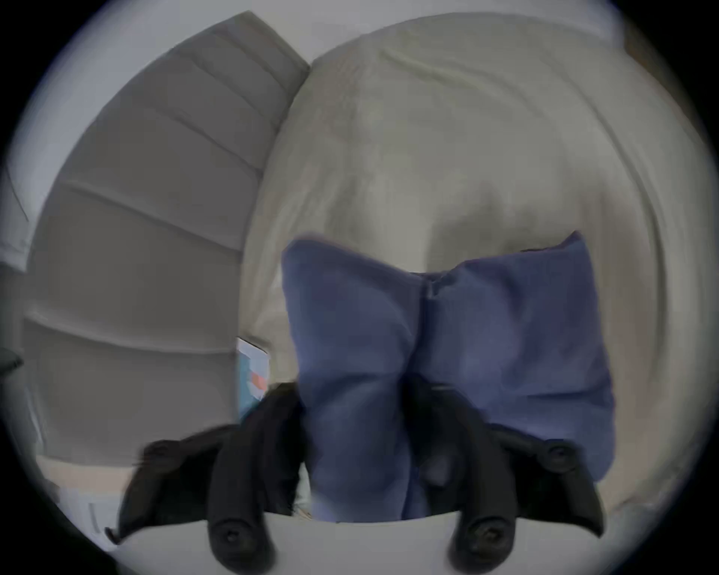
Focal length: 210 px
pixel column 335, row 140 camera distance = 11in.
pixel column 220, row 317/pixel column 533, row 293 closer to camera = Pixel column 533, row 293.
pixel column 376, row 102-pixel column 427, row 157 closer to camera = Pixel column 427, row 157.
